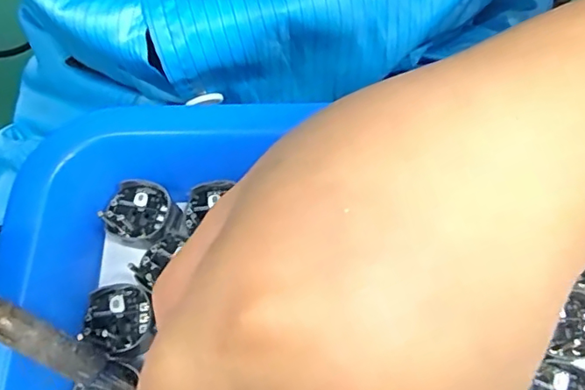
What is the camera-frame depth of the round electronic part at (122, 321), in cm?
19.0
